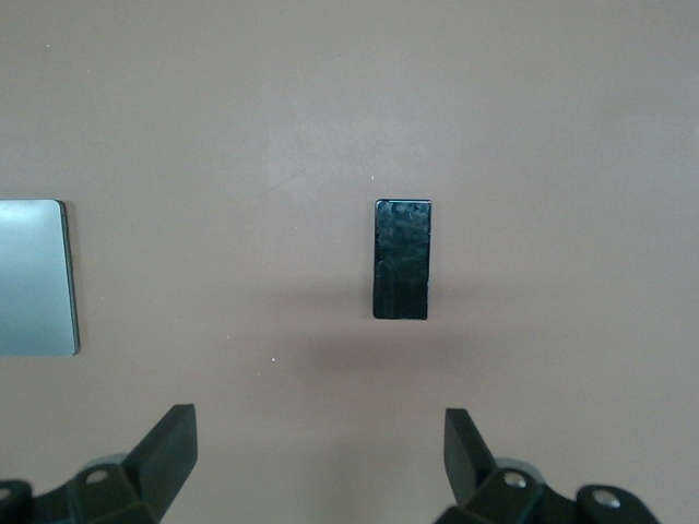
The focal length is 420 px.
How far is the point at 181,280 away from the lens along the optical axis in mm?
567

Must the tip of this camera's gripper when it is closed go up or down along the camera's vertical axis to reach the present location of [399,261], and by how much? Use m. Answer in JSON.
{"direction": "up", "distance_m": 0.063}

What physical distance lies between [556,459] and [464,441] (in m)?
0.581

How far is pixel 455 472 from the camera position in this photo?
0.132m

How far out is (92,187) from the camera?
55.3 cm

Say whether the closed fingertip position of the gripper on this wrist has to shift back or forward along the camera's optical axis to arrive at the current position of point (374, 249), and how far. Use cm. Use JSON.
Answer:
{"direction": "forward", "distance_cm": 39.1}

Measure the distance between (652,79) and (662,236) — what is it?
200mm

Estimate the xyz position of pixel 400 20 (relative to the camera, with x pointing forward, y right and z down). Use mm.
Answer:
(521, 60, -303)

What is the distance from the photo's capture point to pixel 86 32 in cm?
52.8

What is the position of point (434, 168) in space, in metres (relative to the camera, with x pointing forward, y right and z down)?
(0.544, 0.105, -0.122)

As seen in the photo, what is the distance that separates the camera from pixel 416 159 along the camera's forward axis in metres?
0.543

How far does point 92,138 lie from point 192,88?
148 mm

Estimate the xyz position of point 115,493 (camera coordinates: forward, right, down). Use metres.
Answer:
(0.101, -0.057, 0.056)

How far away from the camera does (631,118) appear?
53.2 cm

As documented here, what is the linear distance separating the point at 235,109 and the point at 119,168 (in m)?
0.172

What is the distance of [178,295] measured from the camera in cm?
57.0

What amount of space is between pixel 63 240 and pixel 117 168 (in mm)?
122

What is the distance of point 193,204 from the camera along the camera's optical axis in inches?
21.82

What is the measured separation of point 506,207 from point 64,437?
69.3 cm

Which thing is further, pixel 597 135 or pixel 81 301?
pixel 81 301

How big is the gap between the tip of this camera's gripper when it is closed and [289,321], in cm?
41.6

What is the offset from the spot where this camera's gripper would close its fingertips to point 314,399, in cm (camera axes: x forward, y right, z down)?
(42.2, -4.2, 12.8)

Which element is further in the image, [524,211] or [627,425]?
[627,425]

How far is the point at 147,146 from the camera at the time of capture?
1.790 ft
